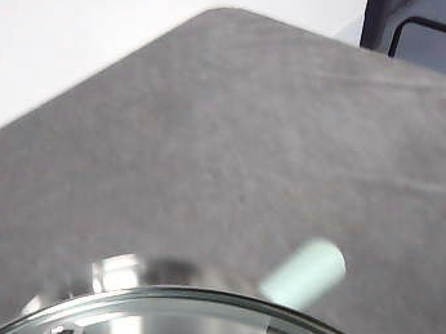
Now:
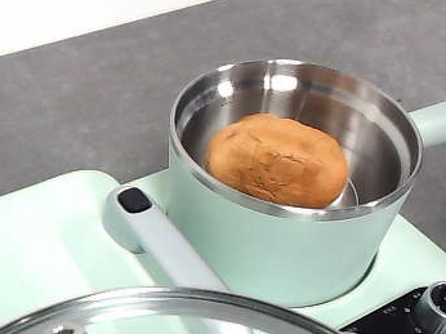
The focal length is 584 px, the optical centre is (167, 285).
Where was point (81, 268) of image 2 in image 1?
out of view
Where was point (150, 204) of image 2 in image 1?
out of view
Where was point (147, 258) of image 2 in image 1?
out of view
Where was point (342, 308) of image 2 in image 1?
out of view
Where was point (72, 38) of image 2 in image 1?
out of view
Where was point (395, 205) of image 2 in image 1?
out of view
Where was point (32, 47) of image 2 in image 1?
out of view
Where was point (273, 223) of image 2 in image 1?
out of view
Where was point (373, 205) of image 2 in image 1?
out of view
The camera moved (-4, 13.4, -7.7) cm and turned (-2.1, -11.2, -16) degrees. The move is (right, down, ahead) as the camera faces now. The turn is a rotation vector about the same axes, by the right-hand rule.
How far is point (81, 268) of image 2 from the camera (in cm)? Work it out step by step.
Same point in image 1: out of view, so can't triangulate
Estimated depth ≈ 36.0 cm
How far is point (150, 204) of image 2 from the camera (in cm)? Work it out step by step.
Same point in image 1: out of view, so can't triangulate
Estimated depth ≈ 34.3 cm
